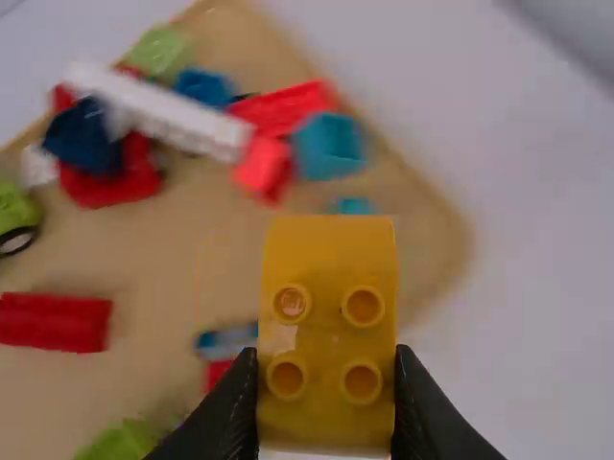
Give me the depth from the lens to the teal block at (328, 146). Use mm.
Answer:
I'd say 221 millimetres.
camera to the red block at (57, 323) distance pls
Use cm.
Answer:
It's about 22.0 centimetres away.
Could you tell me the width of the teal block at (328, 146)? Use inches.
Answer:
The teal block at (328, 146): about 1.8 inches.
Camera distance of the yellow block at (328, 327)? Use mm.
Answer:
87 millimetres.
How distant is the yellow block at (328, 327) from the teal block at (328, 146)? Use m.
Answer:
Approximately 0.153 metres.
